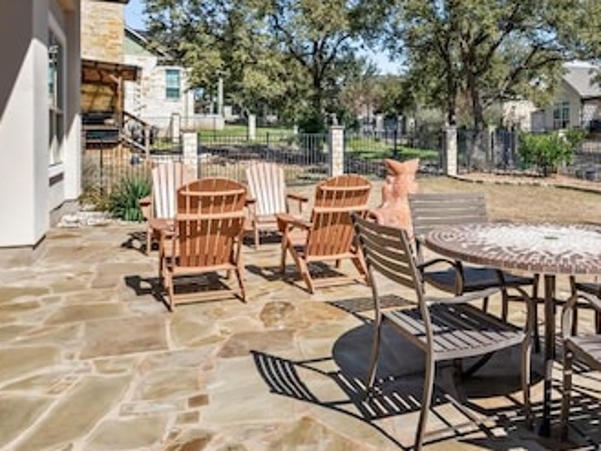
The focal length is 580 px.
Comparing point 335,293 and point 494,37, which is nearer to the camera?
point 335,293

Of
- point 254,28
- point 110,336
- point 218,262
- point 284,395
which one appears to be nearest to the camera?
point 284,395

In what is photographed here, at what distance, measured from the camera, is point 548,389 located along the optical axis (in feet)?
8.54

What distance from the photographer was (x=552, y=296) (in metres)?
2.77

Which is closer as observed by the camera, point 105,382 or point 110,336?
point 105,382

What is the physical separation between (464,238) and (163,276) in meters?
3.15

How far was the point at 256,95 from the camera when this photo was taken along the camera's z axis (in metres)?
20.8

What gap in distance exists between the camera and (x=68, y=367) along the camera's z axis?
12.1ft

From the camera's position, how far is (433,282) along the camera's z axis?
3.43m

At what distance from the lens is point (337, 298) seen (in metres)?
4.95

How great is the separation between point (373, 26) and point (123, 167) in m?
9.60

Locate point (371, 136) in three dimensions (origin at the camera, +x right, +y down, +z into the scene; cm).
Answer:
(272, -340, 2175)

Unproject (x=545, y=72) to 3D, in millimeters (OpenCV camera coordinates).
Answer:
(8283, -5201, 18470)

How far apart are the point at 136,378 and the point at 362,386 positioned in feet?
4.07

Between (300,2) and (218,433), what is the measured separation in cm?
1898

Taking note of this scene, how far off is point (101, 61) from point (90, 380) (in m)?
15.5

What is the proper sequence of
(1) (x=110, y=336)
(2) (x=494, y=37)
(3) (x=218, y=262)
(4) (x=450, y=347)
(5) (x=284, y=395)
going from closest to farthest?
(4) (x=450, y=347)
(5) (x=284, y=395)
(1) (x=110, y=336)
(3) (x=218, y=262)
(2) (x=494, y=37)

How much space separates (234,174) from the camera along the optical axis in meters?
14.2

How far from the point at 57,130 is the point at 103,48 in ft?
33.6

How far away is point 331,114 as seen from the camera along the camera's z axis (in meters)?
22.0

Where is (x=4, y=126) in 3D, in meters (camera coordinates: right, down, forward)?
(-2.82, -0.99, 6.16)

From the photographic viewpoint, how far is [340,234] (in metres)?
5.29

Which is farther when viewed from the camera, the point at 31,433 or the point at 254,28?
the point at 254,28
